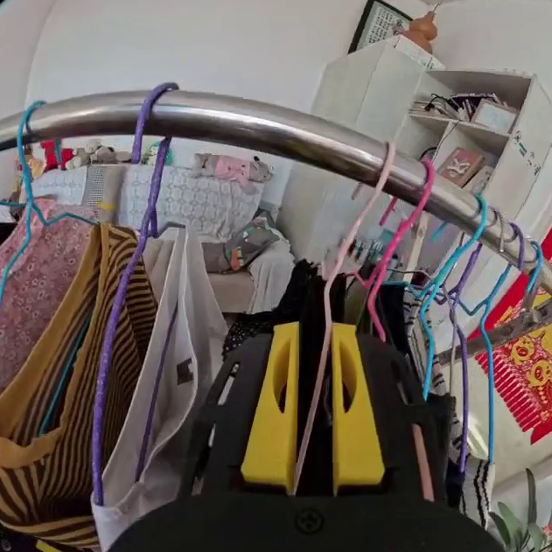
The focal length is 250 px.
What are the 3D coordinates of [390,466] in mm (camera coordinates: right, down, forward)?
(30, 49, 47)

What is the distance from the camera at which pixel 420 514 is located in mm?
30

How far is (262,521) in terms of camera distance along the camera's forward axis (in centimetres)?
3.4

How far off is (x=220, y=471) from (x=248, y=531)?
0.068ft

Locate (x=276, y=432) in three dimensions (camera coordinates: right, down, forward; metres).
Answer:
(0.000, 0.045, 0.061)

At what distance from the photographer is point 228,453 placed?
0.056 metres

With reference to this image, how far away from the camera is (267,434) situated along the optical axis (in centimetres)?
6.1

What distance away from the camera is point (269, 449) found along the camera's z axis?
5.7cm

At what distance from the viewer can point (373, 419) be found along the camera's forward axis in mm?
61

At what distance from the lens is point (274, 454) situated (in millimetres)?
55

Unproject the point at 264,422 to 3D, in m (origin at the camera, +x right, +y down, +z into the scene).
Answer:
(-0.004, 0.043, 0.065)

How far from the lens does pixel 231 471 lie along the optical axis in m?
0.051

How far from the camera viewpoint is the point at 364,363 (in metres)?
0.084
